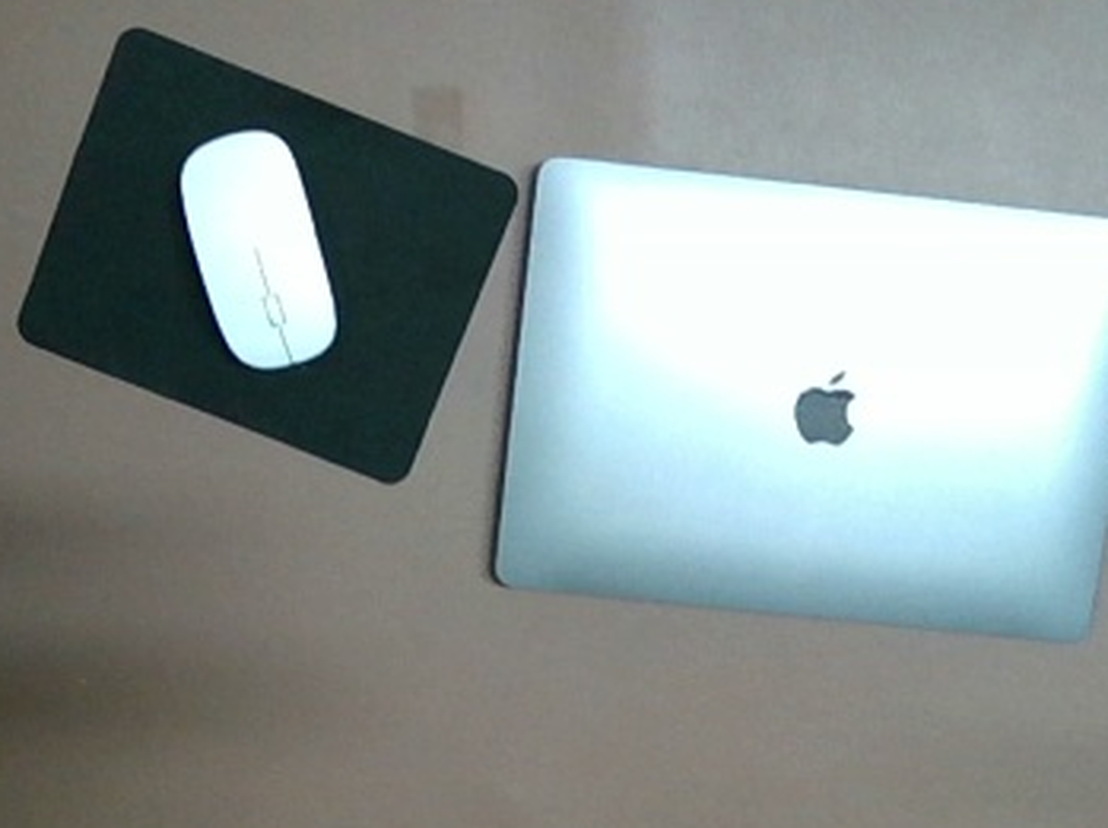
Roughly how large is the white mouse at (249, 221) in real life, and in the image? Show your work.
Real size ~ 11.0 cm
Opposite edges: (228, 138), (287, 365)
Size in pixels = sqrt((287 - 228)**2 + (365 - 138)**2) = 235 px
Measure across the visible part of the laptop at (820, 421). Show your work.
Real size ~ 20.8 cm
Opposite edges: (800, 615), (846, 192)
Size in pixels = sqrt((846 - 800)**2 + (615 - 192)**2) = 425 px
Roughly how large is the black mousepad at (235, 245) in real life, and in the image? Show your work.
Real size ~ 20.7 cm
Opposite edges: (67, 179), (463, 334)
Size in pixels = sqrt((463 - 67)**2 + (334 - 179)**2) = 425 px
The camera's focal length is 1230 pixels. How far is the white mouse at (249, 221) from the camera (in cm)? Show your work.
Depth = focal length * real size / size in pixels = 1230 * 11.0 / 235 = 57.6 cm
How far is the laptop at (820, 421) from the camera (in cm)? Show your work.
Depth = focal length * real size / size in pixels = 1230 * 20.8 / 425 = 60.2 cm
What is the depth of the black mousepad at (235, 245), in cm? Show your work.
Depth = focal length * real size / size in pixels = 1230 * 20.7 / 425 = 59.9 cm
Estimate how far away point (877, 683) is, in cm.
62.6
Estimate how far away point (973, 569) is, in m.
0.612
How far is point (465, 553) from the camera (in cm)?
61.9
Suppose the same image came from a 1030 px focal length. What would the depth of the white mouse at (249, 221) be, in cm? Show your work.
Depth = focal length * real size / size in pixels = 1030 * 11.0 / 235 = 48.2 cm
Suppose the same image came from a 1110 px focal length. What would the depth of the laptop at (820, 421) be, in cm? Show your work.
Depth = focal length * real size / size in pixels = 1110 * 20.8 / 425 = 54.3 cm
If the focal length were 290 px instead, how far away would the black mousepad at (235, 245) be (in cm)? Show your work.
Depth = focal length * real size / size in pixels = 290 * 20.7 / 425 = 14.1 cm
